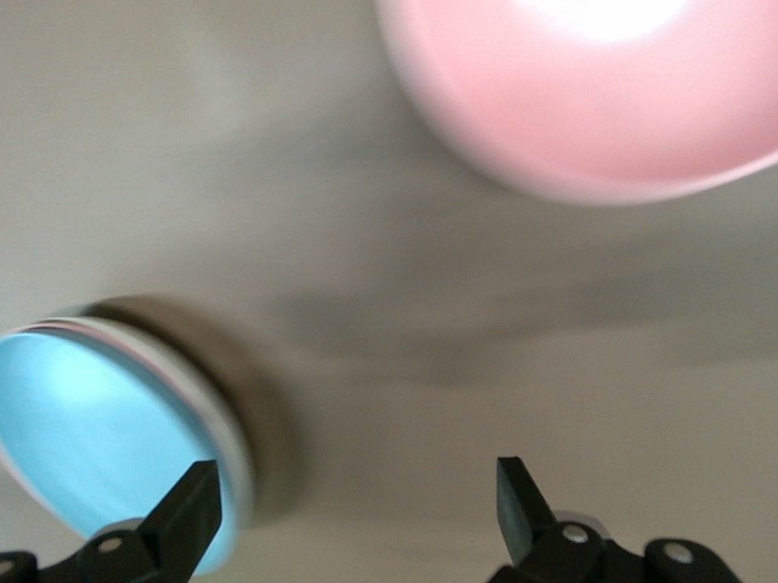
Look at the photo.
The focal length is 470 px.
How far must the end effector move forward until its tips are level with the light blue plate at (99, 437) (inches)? The light blue plate at (99, 437): 6 inches.
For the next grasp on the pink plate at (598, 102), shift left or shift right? Right, no doubt.
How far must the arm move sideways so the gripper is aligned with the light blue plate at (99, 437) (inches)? Around 8 inches left.
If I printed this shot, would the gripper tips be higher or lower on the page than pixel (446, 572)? In the shot, the gripper tips appear higher than pixel (446, 572).
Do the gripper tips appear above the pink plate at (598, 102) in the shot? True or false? False.
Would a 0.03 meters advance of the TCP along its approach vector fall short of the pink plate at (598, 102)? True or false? False.
